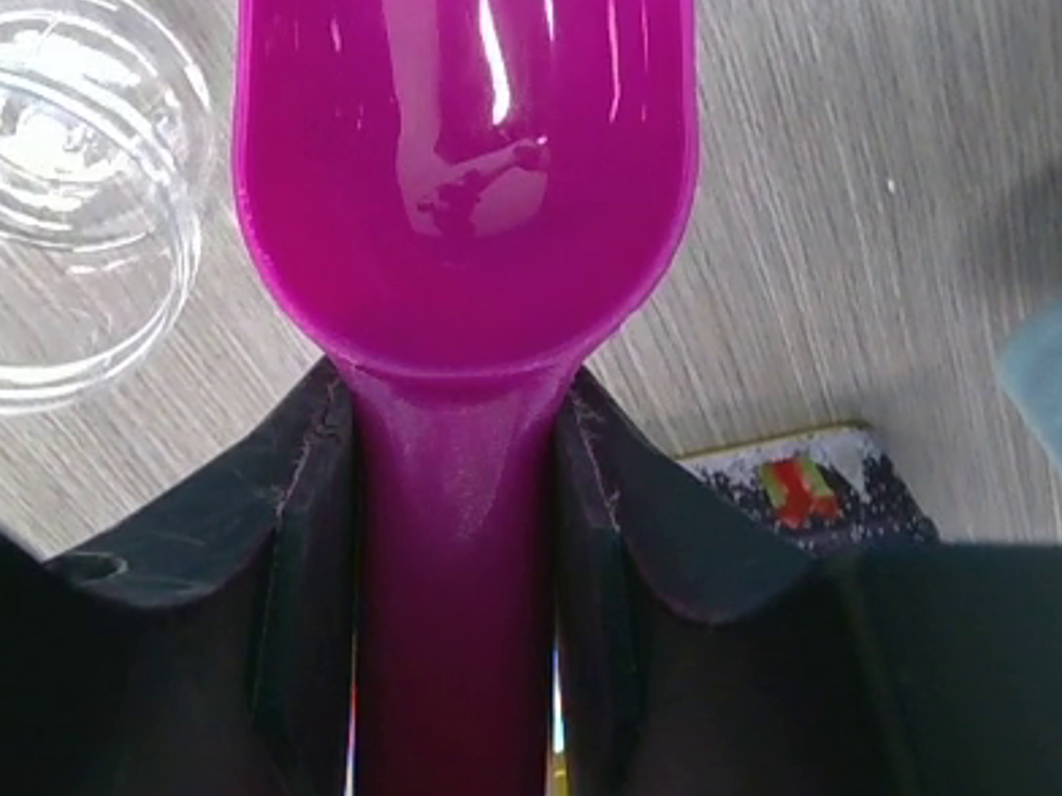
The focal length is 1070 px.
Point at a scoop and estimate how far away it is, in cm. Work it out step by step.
Position in the image: (467, 144)
Edge pixels: (250, 246), (673, 246)
Apparent span = 673 − 250 = 423 px
True span ≈ 4.9 cm
Depth = focal length × true span / apparent span = 1070 × 4.9 / 423 = 12.4 cm
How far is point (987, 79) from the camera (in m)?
0.287
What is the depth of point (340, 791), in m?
0.102
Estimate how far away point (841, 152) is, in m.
0.296
